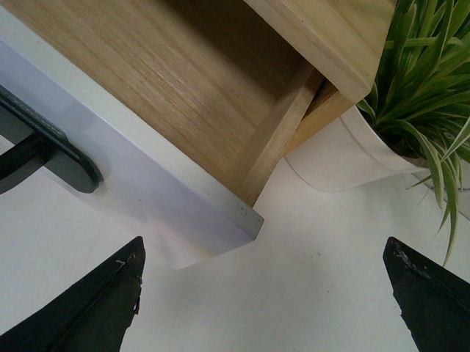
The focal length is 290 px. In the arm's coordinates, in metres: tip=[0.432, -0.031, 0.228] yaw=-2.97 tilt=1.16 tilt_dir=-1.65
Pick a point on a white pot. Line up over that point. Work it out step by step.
White pot: at (345, 157)
Where the gripper would land: (131, 311)
Gap right in the image ≈ 0.178 m
Gap up in the image ≈ 0.159 m
Image right, in the arm's axes = (cos(yaw), sin(yaw)) = (cos(-2.97), sin(-2.97)) = (-0.985, -0.171)
Image up, in the arm's axes = (-sin(yaw), cos(yaw)) = (0.171, -0.985)
Move = gap right × image right + gap up × image up = 0.178 × (-0.985, -0.171) + 0.159 × (0.171, -0.985) = (-0.148, -0.187) m
New position = tip + move = (0.432, -0.031) + (-0.148, -0.187) = (0.284, -0.218) m
Distance to move = √((-0.148)² + (-0.187)²) = 0.238 m
Lined up before the move (within 0.02 m)? 0.238 ≥ 0.02, so no
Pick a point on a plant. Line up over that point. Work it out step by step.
Plant: at (429, 88)
Where the gripper would land: (131, 311)
Gap right in the image ≈ 0.197 m
Gap up in the image ≈ 0.187 m
Image right, in the arm's axes = (cos(yaw), sin(yaw)) = (cos(-2.97), sin(-2.97)) = (-0.985, -0.171)
Image up, in the arm's axes = (-sin(yaw), cos(yaw)) = (0.171, -0.985)
Move = gap right × image right + gap up × image up = 0.197 × (-0.985, -0.171) + 0.187 × (0.171, -0.985) = (-0.162, -0.218) m
New position = tip + move = (0.432, -0.031) + (-0.162, -0.218) = (0.270, -0.249) m
Distance to move = √((-0.162)² + (-0.218)²) = 0.272 m
Lined up before the move (within 0.02 m)? 0.272 ≥ 0.02, so no
